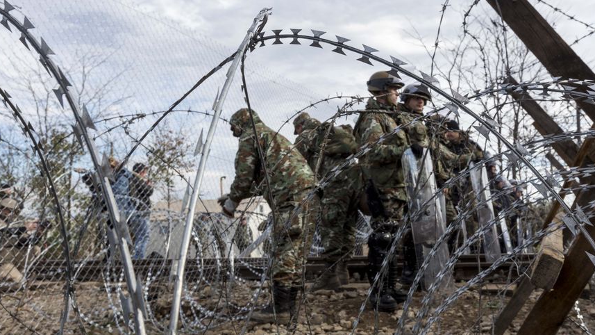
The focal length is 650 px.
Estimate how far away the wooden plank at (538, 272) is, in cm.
222.7
